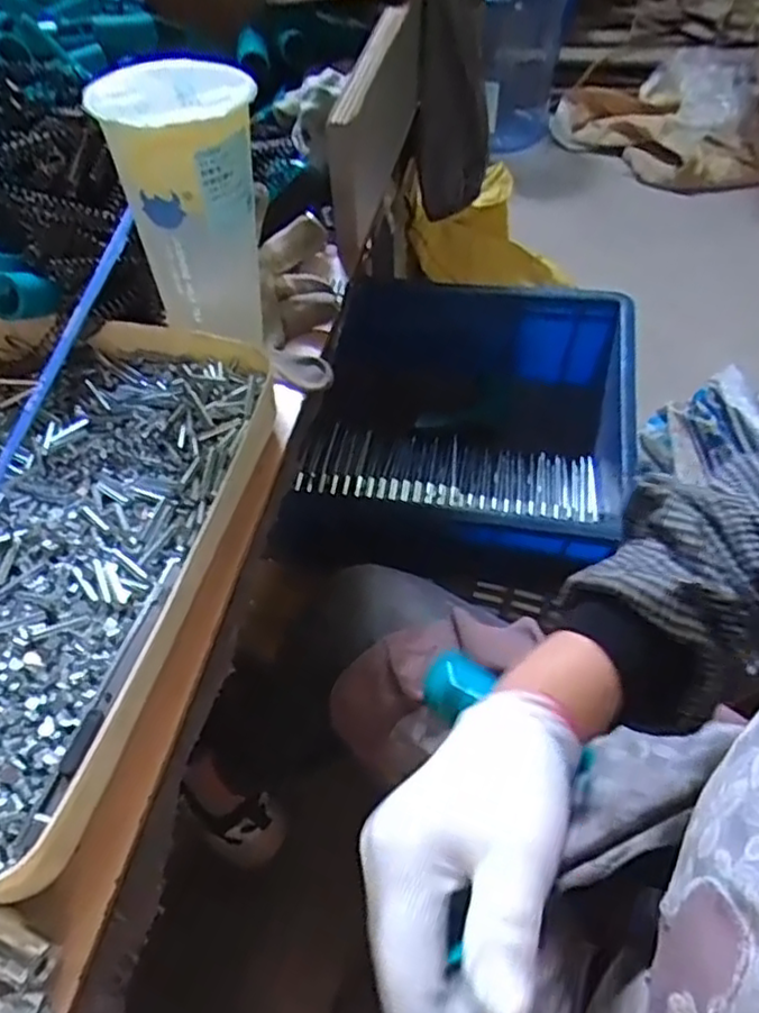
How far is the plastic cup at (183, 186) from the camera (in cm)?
43.2
